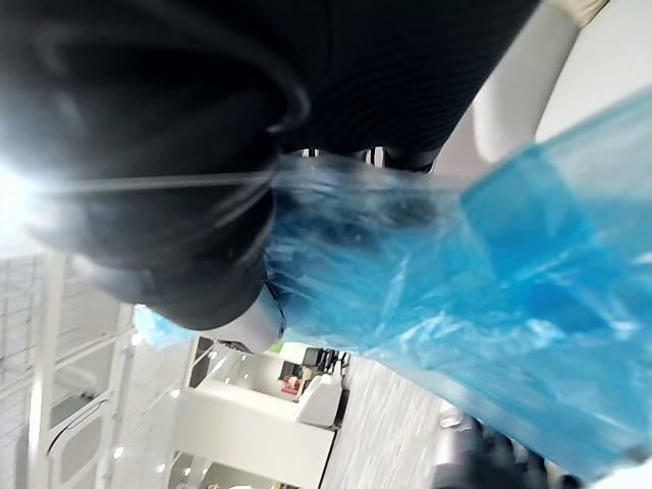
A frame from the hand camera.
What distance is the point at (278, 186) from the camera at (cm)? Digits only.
9.1
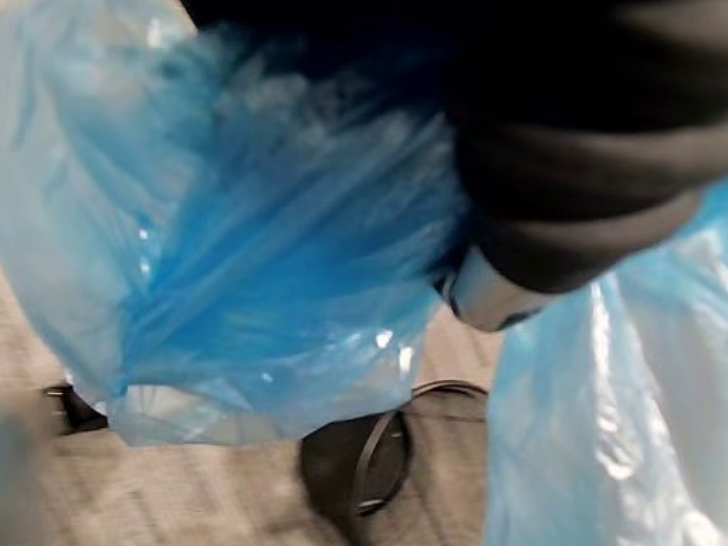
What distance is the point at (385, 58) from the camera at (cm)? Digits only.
6.3
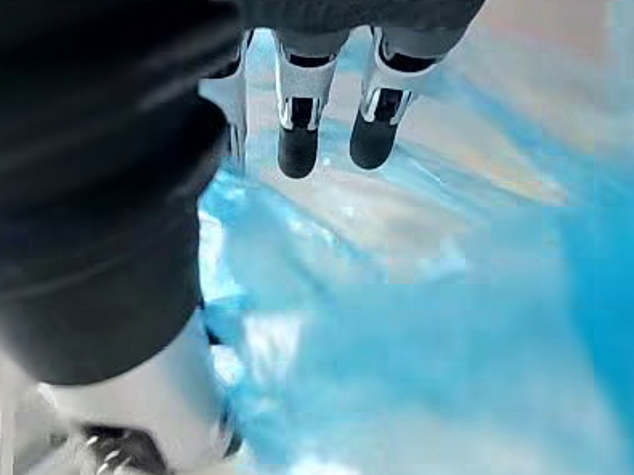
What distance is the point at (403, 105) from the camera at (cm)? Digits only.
14.3
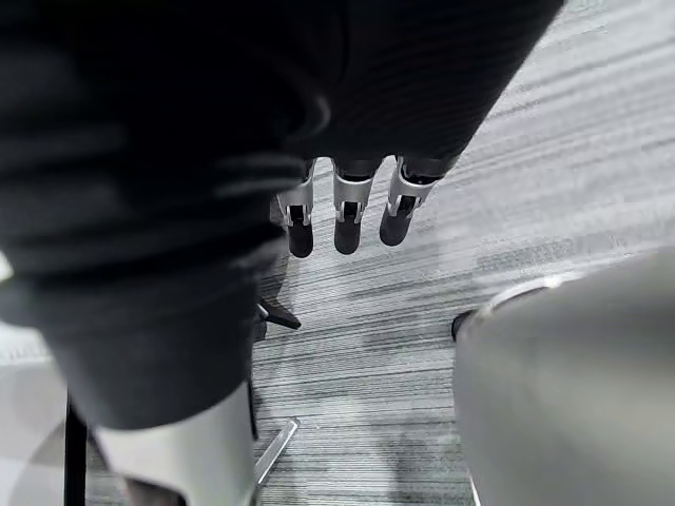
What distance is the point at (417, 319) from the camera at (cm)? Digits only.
54.4
